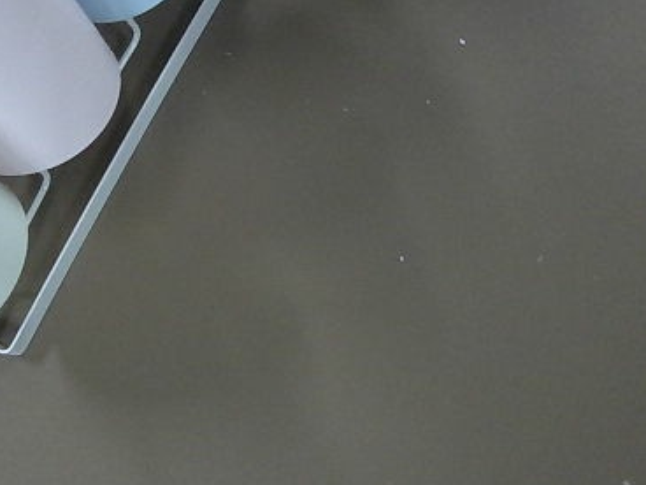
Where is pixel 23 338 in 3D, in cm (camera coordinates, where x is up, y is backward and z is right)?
(-4.5, -37.5, -14.0)

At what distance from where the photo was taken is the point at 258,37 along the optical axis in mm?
402

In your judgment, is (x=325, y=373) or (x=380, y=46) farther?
(x=380, y=46)

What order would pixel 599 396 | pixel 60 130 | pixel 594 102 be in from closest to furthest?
pixel 60 130, pixel 599 396, pixel 594 102

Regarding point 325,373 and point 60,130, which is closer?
point 60,130

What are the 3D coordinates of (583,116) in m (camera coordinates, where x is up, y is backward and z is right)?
(0.057, -0.380, 0.117)

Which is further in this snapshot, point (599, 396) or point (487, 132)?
point (487, 132)

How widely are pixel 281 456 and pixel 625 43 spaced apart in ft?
0.797

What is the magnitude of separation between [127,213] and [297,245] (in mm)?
85

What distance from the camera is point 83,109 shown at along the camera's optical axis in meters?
0.297

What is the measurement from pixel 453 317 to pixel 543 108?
0.344ft

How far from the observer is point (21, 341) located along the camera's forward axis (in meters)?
0.375

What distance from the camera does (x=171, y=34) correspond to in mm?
404

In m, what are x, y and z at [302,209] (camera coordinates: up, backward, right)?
(0.015, -0.382, -0.010)

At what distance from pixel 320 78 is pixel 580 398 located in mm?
184

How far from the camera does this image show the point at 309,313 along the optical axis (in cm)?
37.1

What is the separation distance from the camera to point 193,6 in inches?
15.99

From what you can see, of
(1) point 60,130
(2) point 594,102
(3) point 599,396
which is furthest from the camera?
(2) point 594,102

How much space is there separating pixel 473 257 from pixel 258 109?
12.2 centimetres

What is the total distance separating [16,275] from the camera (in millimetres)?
297

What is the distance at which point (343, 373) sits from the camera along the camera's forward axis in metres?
0.365

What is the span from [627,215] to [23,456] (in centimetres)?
29.0

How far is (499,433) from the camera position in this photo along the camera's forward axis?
354 millimetres
